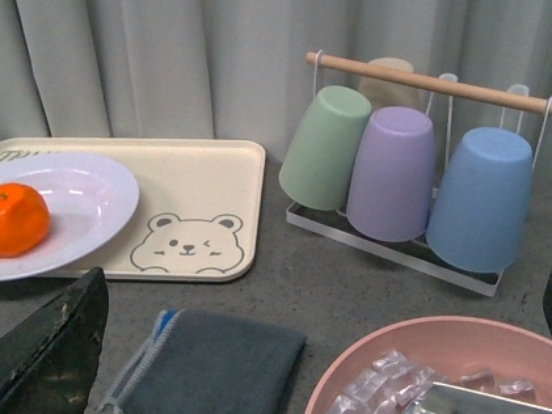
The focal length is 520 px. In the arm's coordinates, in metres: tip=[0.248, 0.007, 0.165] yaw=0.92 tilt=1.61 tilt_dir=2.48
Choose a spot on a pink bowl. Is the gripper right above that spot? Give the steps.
Pink bowl: at (374, 353)
Going straight down, the gripper lands: below the image
Gap right in the image: about 0.050 m
Gap up in the image: about 0.152 m
Image right, in the arm's axes = (cos(yaw), sin(yaw)) = (cos(0.92), sin(0.92)) = (0.606, 0.796)
Image up, in the arm's axes = (-sin(yaw), cos(yaw)) = (-0.796, 0.606)
Move = gap right * image right + gap up * image up = 0.050 * (0.606, 0.796) + 0.152 * (-0.796, 0.606) = (-0.091, 0.132) m
Target = tip + move = (0.248, 0.007) + (-0.091, 0.132) = (0.157, 0.139) m
Length of the move = sqrt((-0.091)^2 + 0.132^2) = 0.160 m
Lined up (within 0.02 m)? 0.160 >= 0.02, so no
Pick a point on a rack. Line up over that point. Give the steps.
Rack: at (429, 199)
Going straight down, the gripper lands: below the image
Gap right in the image: about 0.127 m
Gap up in the image: about 0.320 m
Image right, in the arm's axes = (cos(yaw), sin(yaw)) = (cos(0.92), sin(0.92)) = (0.606, 0.796)
Image up, in the arm's axes = (-sin(yaw), cos(yaw)) = (-0.796, 0.606)
Move = gap right * image right + gap up * image up = 0.127 * (0.606, 0.796) + 0.320 * (-0.796, 0.606) = (-0.178, 0.295) m
Target = tip + move = (0.248, 0.007) + (-0.178, 0.295) = (0.070, 0.302) m
Length of the move = sqrt((-0.178)^2 + 0.295^2) = 0.345 m
Lined up already (within 0.02 m)? 0.345 >= 0.02, so no
